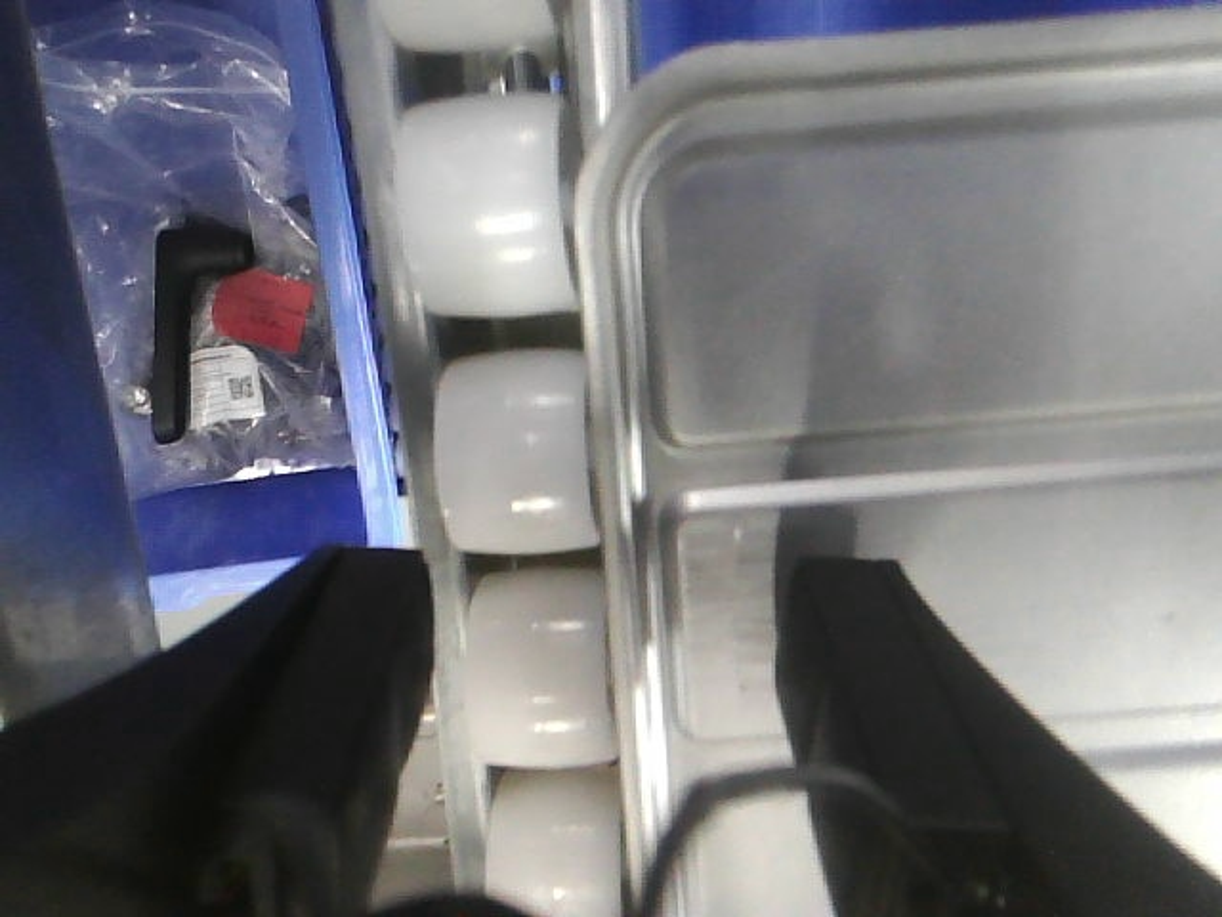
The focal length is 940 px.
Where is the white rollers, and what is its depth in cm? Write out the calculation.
Pixel: (514, 447)
Opposite edges: (504, 352), (520, 554)
Apparent size = √((520 − 504)² + (554 − 352)²) = 203 px
True size ≈ 2.8 cm
Distance from the camera = focal length × true size ÷ apparent size = 940 × 2.8 ÷ 203 = 13.0 cm
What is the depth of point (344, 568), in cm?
11.0
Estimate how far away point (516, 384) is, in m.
0.12
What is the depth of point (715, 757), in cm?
12.9
